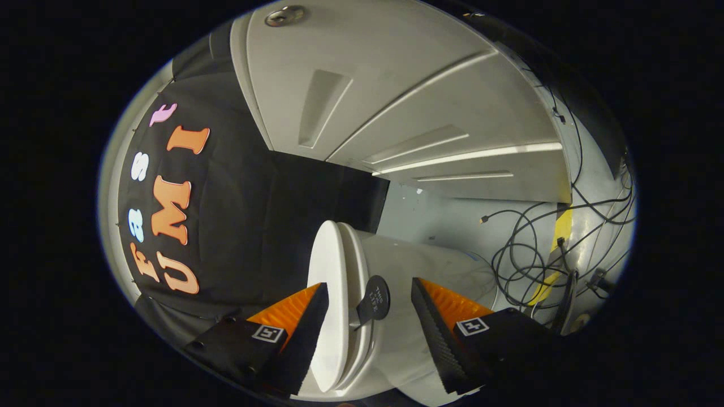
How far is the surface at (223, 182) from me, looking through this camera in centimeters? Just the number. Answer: 75
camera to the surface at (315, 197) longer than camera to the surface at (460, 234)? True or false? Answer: True.
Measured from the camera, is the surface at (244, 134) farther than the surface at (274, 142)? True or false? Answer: True.
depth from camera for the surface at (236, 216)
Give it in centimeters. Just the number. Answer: 83
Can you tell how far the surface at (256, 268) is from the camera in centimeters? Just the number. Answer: 93
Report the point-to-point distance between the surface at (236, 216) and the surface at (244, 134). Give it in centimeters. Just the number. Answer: 52
